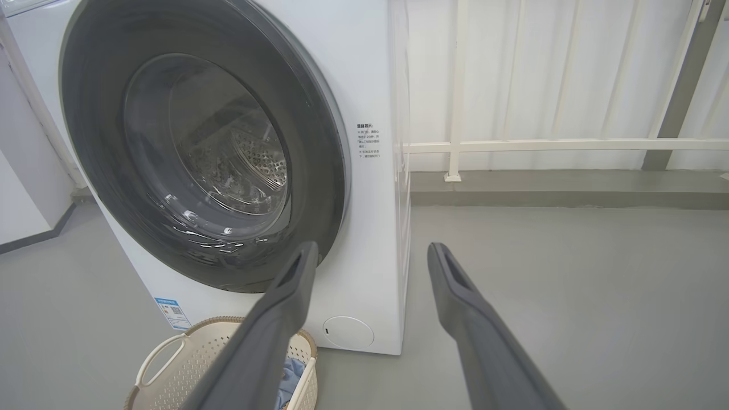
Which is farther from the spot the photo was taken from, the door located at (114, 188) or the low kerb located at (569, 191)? the low kerb
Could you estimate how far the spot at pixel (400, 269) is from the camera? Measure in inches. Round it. 20in
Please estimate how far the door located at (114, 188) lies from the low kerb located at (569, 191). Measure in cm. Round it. 143cm
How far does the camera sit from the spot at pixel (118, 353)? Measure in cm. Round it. 70cm
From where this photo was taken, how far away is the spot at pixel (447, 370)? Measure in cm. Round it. 59cm
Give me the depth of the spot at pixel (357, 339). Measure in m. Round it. 0.60m
